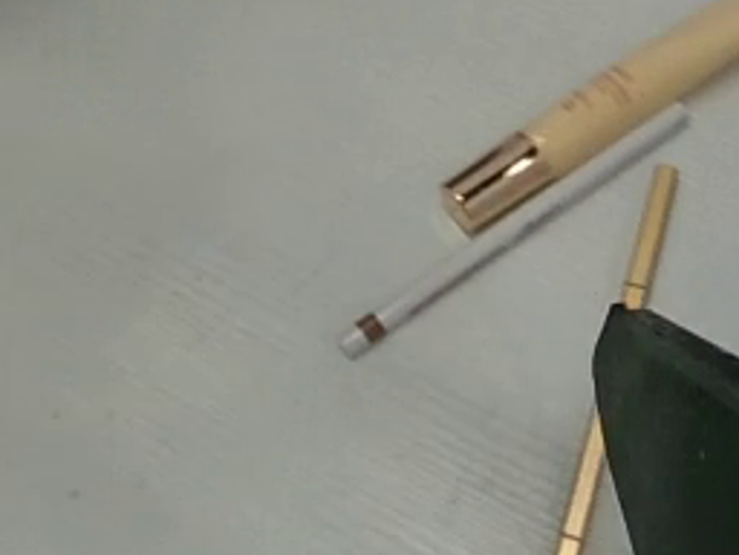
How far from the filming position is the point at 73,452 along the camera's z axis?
0.339 metres

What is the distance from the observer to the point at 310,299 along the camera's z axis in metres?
0.348

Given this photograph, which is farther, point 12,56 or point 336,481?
point 12,56

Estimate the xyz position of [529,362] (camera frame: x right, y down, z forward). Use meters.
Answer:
(0.045, 0.024, 0.334)

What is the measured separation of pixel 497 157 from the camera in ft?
1.120

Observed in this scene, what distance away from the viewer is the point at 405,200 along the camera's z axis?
14.01 inches

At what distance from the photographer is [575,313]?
0.337 meters

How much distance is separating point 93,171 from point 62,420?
83mm

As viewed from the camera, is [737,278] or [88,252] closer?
[737,278]

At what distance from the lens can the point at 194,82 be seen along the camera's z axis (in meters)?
0.380

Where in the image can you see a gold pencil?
(593, 455)

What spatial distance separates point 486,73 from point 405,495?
0.446 ft

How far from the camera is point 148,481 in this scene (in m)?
0.334

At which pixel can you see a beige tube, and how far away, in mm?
(619, 99), 342 mm

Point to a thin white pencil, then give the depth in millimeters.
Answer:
(500, 241), 343 millimeters

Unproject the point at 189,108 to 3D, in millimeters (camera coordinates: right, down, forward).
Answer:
(-61, -57, 377)

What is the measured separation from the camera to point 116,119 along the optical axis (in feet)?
1.242

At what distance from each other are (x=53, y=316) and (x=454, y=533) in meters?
0.140

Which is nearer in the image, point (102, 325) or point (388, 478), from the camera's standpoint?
point (388, 478)

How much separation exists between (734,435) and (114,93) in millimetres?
311
